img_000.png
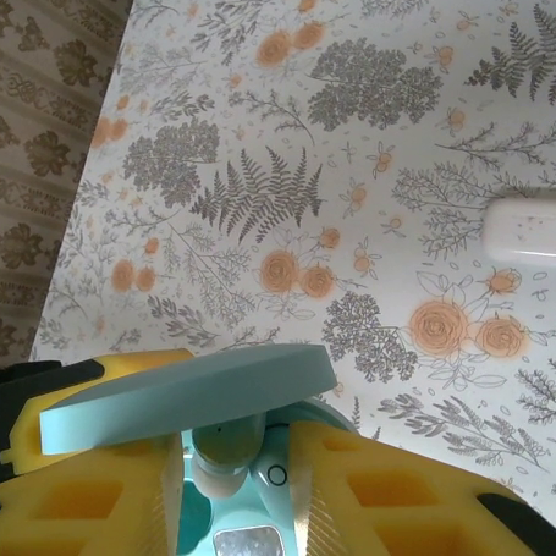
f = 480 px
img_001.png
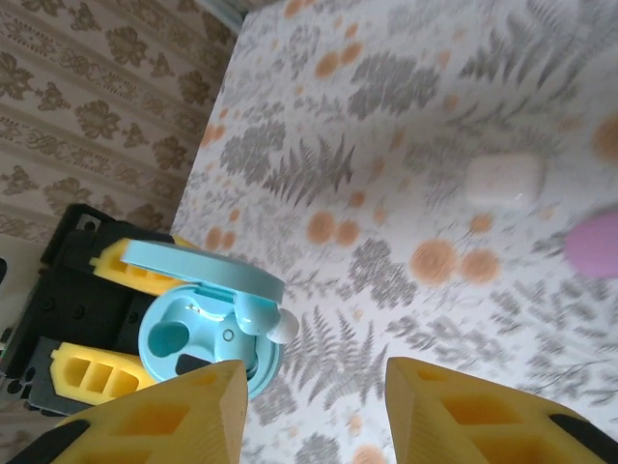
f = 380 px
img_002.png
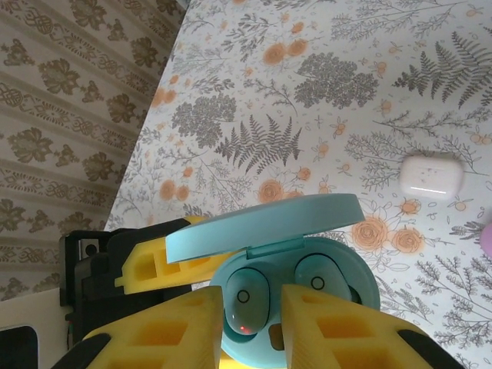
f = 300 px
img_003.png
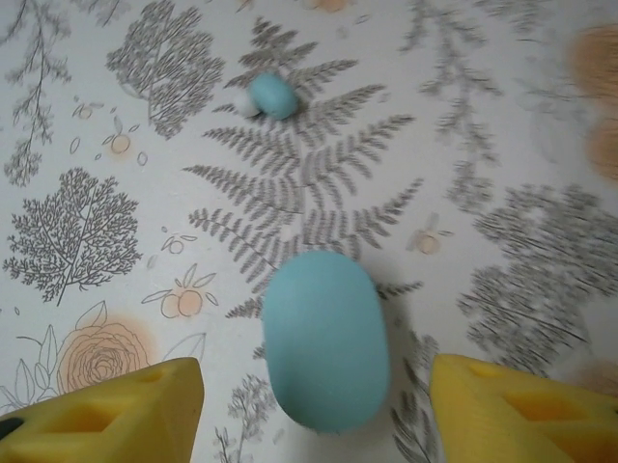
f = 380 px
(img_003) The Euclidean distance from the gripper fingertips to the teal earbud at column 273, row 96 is 0.114 metres.
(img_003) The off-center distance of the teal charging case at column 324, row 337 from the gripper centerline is 0.003 metres right.
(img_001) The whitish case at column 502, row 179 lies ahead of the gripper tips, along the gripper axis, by 0.223 metres.
